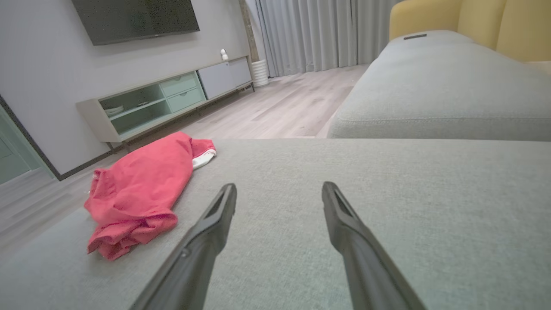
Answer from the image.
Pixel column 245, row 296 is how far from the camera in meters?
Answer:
0.16 m
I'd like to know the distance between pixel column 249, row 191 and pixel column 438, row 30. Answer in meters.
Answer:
2.32 m
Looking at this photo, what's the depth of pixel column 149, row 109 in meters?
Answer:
2.00 m
